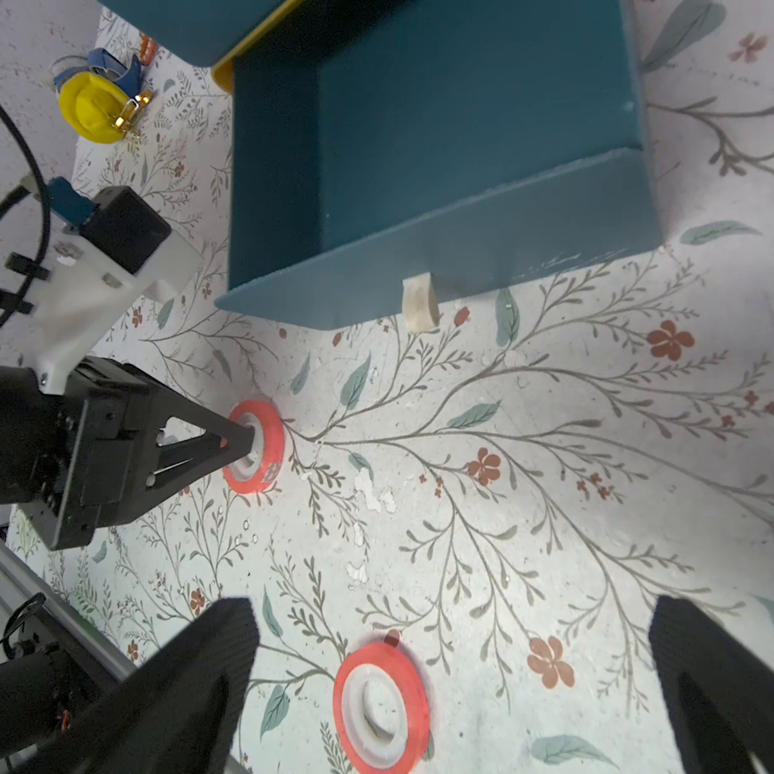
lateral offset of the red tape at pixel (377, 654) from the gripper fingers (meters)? I'd say 0.037 m left.
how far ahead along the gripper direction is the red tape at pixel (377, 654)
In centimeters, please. Approximately 6.9 cm.
